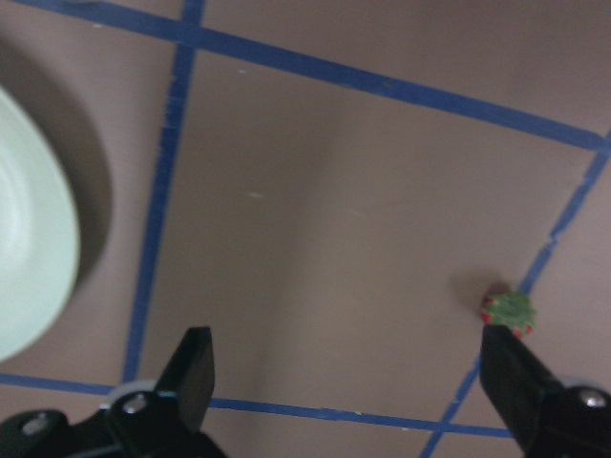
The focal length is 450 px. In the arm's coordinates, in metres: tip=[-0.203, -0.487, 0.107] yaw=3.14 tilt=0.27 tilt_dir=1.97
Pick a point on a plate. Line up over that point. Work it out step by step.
Plate: at (39, 223)
Spot straight below the gripper: (316, 212)
Error right in the picture: about -0.145 m
Error up in the picture: about 0.010 m, after correcting for the viewing angle (in raw pixels, the point is below the landing spot)
Picture right, in the arm's axes = (cos(yaw), sin(yaw)) = (cos(3.14), sin(3.14)) = (-1.000, 0.002)
Picture up, in the arm's axes = (-sin(yaw), cos(yaw)) = (-0.002, -1.000)
Move = error right * picture right + error up * picture up = -0.145 * (-1.000, 0.002) + 0.010 * (-0.002, -1.000) = (0.145, -0.010) m
Target = tip + move = (-0.203, -0.487) + (0.145, -0.010) = (-0.058, -0.497) m
Distance to move = sqrt(0.145^2 + (-0.010)^2) = 0.145 m
Already lined up (within 0.02 m)? 0.145 >= 0.02, so no
